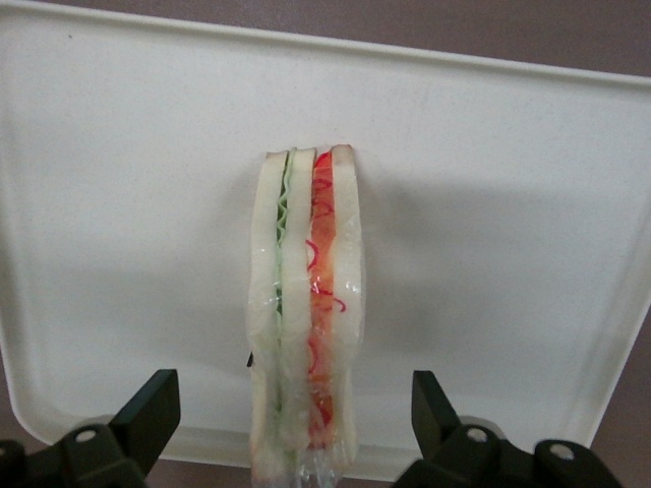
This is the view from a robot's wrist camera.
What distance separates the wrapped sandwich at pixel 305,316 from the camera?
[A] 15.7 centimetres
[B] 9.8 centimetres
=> [A]
